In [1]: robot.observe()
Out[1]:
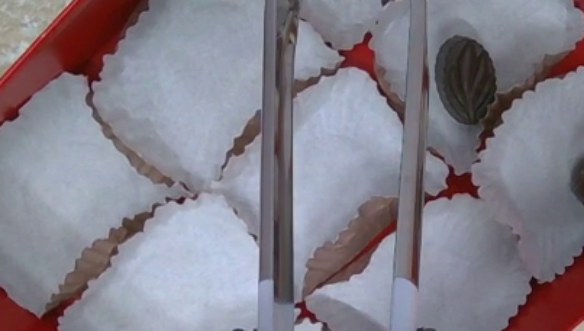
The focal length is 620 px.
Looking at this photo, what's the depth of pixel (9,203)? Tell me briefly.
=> Somewhere near 26.8 cm.
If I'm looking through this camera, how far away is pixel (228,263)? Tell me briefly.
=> The depth is 26.6 cm.
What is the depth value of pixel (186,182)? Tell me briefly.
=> About 26.0 cm.
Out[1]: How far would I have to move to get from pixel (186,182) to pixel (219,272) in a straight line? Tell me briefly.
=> Around 4.1 cm, point to point.
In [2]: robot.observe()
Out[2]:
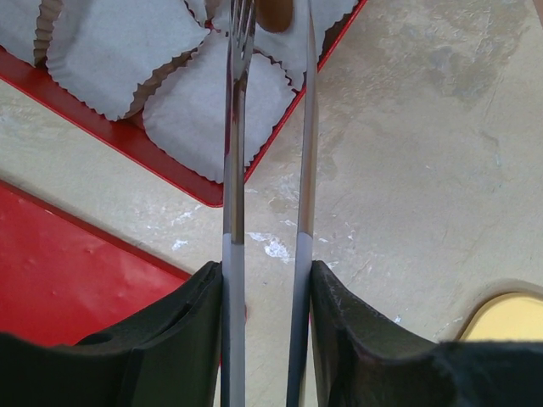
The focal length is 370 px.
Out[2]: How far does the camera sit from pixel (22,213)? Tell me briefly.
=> Looks like 26.7 cm.
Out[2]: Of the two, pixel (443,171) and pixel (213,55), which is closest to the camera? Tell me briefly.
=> Pixel (213,55), I think.
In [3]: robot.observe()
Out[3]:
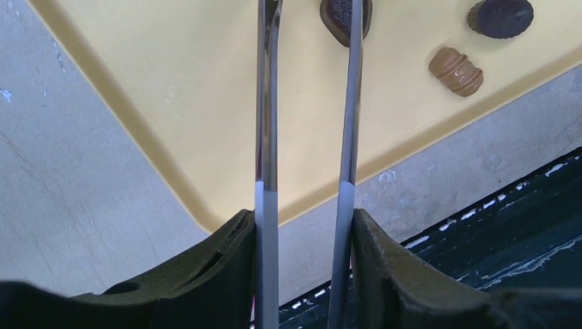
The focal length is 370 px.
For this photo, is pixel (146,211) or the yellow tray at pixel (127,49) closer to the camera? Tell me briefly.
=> Pretty sure it's the yellow tray at pixel (127,49).
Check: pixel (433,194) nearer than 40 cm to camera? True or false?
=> True
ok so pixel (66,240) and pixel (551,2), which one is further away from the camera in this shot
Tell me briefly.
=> The more distant is pixel (66,240).
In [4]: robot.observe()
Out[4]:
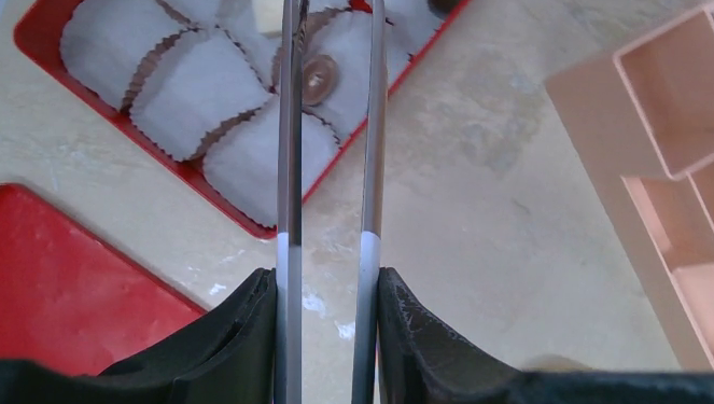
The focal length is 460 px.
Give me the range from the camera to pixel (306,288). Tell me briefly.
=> Looks like 35.5 cm.
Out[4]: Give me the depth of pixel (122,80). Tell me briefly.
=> Somewhere near 32.3 cm.
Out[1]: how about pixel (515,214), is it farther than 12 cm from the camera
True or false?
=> True
